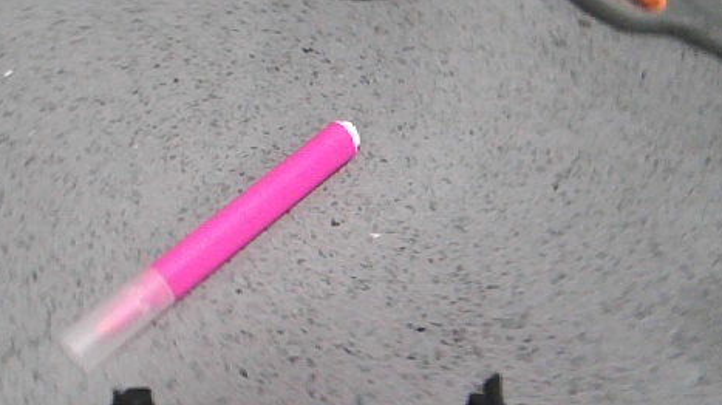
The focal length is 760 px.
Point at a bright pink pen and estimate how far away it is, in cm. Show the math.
Position in the image: (268, 200)
Endpoints: (73, 354), (357, 130)
Size in pixels = √((357 − 73)² + (354 − 130)²) = 362 px
Actual size ≈ 12.8 cm
Depth = focal length × actual size ÷ size in pixels = 760 × 12.8 ÷ 362 = 26.9 cm
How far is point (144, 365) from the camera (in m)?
0.240
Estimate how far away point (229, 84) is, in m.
0.314
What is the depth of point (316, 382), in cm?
24.1
